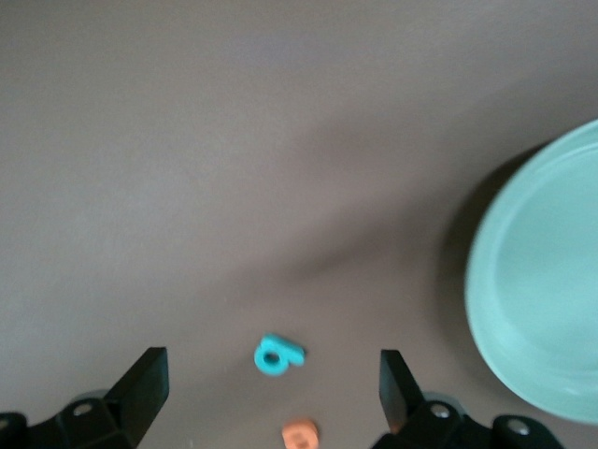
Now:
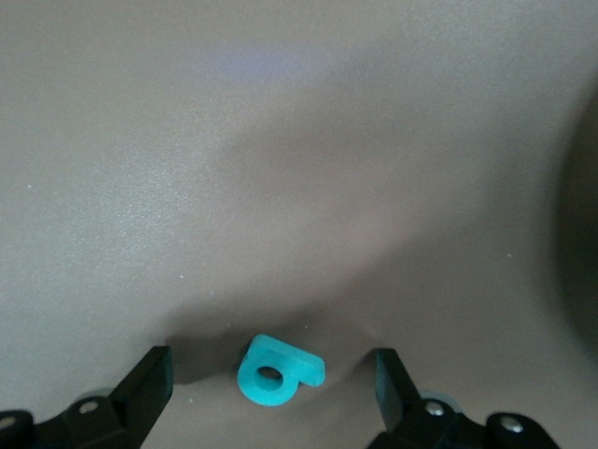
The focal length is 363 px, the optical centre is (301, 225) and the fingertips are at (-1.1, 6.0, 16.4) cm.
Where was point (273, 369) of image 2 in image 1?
[274, 353]
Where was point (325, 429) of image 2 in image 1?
[303, 389]
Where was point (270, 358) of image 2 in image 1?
[273, 347]
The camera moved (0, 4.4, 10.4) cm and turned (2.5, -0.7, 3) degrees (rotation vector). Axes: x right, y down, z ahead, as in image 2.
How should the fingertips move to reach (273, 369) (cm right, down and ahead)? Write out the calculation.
Same point in image 1: (274, 353)
Lens distortion: small
Corrected for the turn = (274, 353) rotated by (-2.5, 0.7, -3) degrees = (285, 372)
Parallax in x = 285 - 273 = 12 px
Pixels from centre = 285 - 301 = -16 px
Depth = (focal length * move right - pixels from centre * move ahead) / parallax = (363 * 0 - (-16) * 10.4) / 12 = (0 - (-166.4)) / 12 = 166.4 / 12 = 13.9 cm
Right of the camera = (x - centre x) * depth / focal length = (273 - 301) * 13.9 / 363 = -1.1 cm
Down from the camera = (y - centre y) * depth / focal length = (369 - 225) * 13.9 / 363 = 5.5 cm
From the fingertips = (right, down, depth) - fingertips = (-1.1, 5.5, 13.9) - (-1.1, 6.0, 16.4) = (0.0, -0.5, -2.5) cm
Would the fingertips close on that exact spot? maybe
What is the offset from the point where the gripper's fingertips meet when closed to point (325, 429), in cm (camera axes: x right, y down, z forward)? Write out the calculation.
Same point in image 1: (303, 389)
Lens distortion: small
Corrected for the turn = (303, 389) rotated by (-2.5, 0.7, -3) degrees = (317, 408)
Parallax in y = 408 - 429 = -21 px
Pixels from centre = 408 - 225 = 183 px
Depth = (focal length * move down - pixels from centre * move ahead) / parallax = (363 * 4.4 - 183 * 10.4) / (-21) = (1597.2 - 1903.2) / (-21) = -306 / (-21) = 14.6 cm
Right of the camera = (x - centre x) * depth / focal length = (325 - 301) * 14.6 / 363 = 1.0 cm
Down from the camera = (y - centre y) * depth / focal length = (429 - 225) * 14.6 / 363 = 8.2 cm
From the fingertips = (right, down, depth) - fingertips = (1.0, 8.2, 14.6) - (-1.1, 6.0, 16.4) = (2.1, 2.2, -1.8) cm
Would the fingertips close on that exact spot? no
